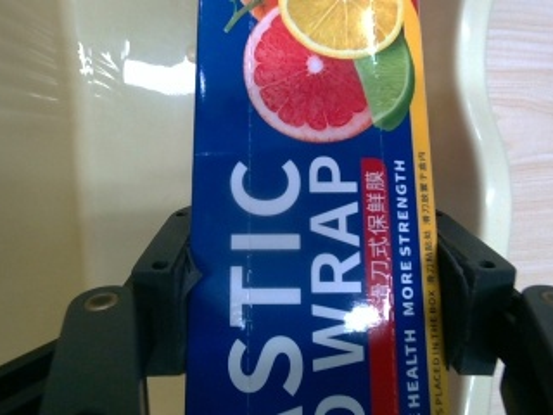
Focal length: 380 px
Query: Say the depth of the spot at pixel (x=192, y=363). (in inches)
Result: 3.0 in
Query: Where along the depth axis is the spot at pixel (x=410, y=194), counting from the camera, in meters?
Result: 0.083 m
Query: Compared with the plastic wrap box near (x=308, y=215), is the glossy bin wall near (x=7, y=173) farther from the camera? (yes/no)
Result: Yes
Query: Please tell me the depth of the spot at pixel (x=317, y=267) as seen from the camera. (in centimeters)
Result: 7.9 cm
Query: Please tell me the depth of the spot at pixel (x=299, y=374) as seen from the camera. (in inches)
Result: 3.0 in
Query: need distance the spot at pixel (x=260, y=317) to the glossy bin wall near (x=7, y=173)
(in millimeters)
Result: 129 mm
